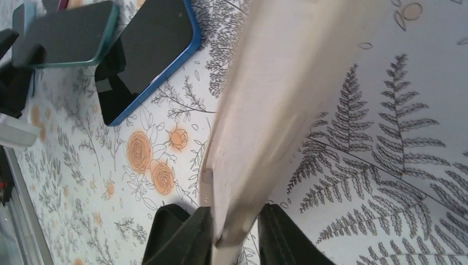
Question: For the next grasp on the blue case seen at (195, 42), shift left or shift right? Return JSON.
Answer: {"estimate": "left"}

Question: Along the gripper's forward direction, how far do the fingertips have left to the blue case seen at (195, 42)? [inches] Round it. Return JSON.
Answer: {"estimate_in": 4}

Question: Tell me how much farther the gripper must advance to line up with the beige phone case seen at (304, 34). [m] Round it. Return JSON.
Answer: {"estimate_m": 0.06}

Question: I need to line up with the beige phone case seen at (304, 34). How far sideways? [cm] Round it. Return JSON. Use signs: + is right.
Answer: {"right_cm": 3}

